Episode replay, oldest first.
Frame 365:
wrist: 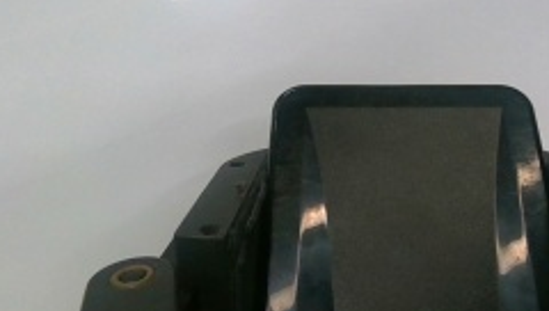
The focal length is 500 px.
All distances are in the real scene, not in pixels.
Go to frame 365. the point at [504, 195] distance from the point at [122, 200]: 10 centimetres.
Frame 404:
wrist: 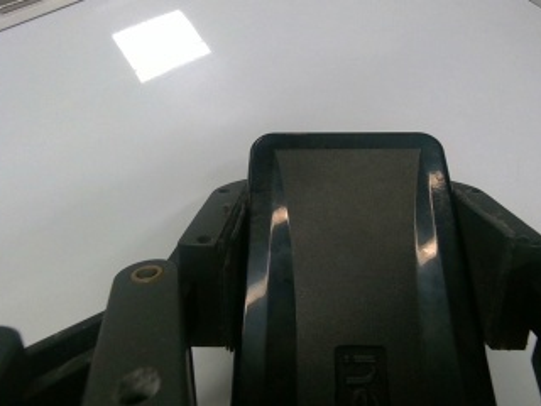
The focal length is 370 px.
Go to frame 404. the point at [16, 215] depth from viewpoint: 13 centimetres.
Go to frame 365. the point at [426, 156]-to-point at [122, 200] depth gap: 5 centimetres.
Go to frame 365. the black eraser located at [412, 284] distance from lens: 8 centimetres.
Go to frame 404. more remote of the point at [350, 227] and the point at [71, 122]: The point at [71, 122].
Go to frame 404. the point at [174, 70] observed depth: 15 centimetres.
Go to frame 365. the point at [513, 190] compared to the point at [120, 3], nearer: The point at [513, 190].
